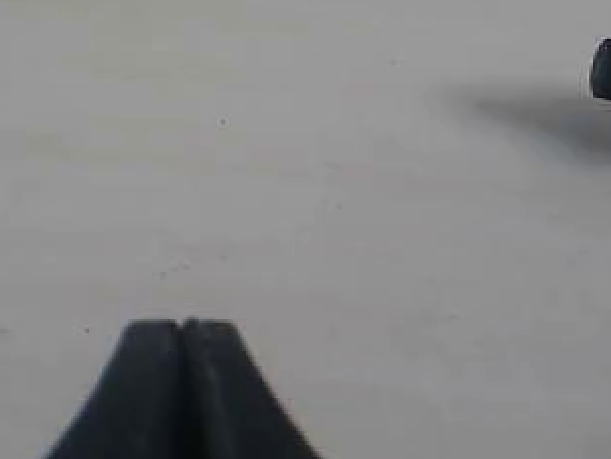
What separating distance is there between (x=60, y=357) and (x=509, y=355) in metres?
0.166

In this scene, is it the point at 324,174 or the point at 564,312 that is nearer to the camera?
the point at 564,312

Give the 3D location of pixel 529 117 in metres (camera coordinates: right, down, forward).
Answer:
(0.113, -0.058, 0.511)

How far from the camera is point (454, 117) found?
1.645 ft

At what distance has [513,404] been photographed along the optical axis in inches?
14.30

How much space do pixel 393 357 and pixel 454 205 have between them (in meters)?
0.100

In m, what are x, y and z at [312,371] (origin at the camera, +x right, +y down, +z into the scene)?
(0.002, 0.051, 0.359)

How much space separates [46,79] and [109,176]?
0.084 m

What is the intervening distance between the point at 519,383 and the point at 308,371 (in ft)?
0.249

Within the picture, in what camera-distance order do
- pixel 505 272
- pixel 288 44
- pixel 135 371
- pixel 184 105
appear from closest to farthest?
1. pixel 135 371
2. pixel 505 272
3. pixel 184 105
4. pixel 288 44

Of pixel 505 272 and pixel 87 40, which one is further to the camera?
pixel 87 40

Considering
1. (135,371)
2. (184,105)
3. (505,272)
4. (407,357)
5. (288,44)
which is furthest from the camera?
(288,44)

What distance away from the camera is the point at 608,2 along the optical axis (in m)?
0.625

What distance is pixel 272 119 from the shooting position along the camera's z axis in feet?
1.565

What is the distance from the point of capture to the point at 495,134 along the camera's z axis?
0.494 meters

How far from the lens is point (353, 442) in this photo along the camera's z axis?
1.112 ft

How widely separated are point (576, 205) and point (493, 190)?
36 mm

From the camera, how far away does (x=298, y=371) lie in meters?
0.358

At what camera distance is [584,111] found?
521mm

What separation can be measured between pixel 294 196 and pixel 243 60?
11.5 centimetres

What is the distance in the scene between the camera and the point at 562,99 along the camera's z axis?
20.76 inches

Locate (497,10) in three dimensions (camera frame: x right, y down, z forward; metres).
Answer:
(0.116, -0.133, 0.598)
